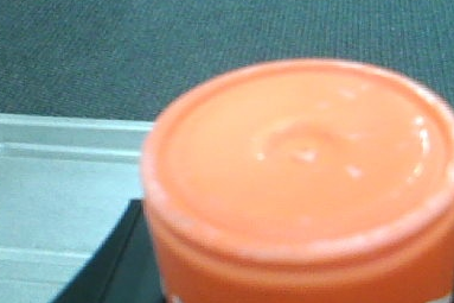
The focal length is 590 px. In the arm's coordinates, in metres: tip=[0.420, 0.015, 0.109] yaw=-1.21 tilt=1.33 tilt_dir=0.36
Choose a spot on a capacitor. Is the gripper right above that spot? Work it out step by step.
Capacitor: at (305, 169)
Spot straight below the gripper: (305, 222)
Gap right in the image ≈ 0.000 m
Gap up in the image ≈ -0.027 m, ignoring height (the point only appears above the landing spot because of the viewpoint)
Image right, in the arm's axes = (cos(yaw), sin(yaw)) = (cos(-1.21), sin(-1.21)) = (0.353, -0.936)
Image up, in the arm's axes = (-sin(yaw), cos(yaw)) = (0.936, 0.353)
Move = gap right × image right + gap up × image up = 0.000 × (0.353, -0.936) + (-0.027) × (0.936, 0.353) = (-0.025, -0.010) m
New position = tip + move = (0.420, 0.015) + (-0.025, -0.010) = (0.395, 0.005) m
Distance to move = √((-0.025)² + (-0.010)²) = 0.027 m
Lined up (within 0.02 m)? 0.027 ≥ 0.02, so no
